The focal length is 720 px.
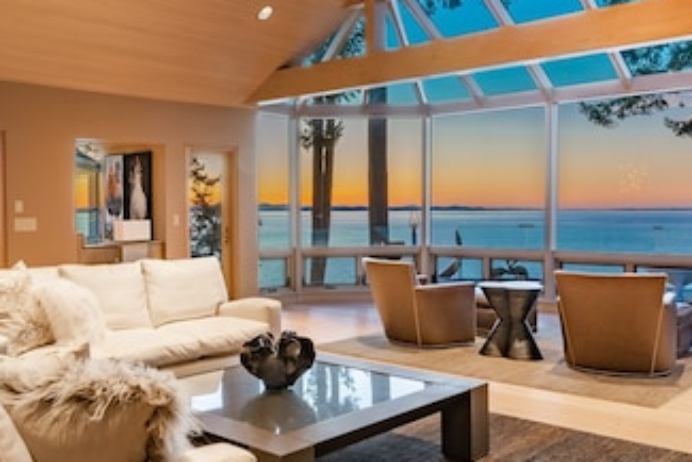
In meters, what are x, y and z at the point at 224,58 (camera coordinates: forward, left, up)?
(8.28, 1.40, 1.98)

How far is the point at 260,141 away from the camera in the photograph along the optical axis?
10.1 m

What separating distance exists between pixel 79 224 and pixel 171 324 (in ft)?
21.4

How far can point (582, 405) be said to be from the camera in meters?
4.76

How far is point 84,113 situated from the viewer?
790 cm

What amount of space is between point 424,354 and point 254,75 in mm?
4326

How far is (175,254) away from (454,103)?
13.6 ft

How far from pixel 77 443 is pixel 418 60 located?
19.9ft

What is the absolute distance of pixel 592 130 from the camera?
349 inches

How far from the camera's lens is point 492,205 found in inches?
388

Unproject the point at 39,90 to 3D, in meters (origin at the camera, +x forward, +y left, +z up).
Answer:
(7.51, 3.24, 1.48)

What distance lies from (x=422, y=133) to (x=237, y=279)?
10.7 feet

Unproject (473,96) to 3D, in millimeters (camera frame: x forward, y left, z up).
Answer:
(9464, -1639, 1731)

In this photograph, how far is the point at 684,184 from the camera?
830 cm

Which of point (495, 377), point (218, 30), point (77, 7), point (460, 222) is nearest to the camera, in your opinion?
point (495, 377)

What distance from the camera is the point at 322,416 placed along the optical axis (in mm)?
3140

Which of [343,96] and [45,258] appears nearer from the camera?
[45,258]

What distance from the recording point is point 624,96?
8551mm

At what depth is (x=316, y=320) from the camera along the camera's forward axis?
8.30 metres

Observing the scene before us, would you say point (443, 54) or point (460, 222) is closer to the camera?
point (443, 54)

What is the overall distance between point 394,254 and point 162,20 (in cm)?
459

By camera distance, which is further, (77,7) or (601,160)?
(601,160)

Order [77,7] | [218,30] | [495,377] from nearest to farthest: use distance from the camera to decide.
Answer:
[495,377], [77,7], [218,30]
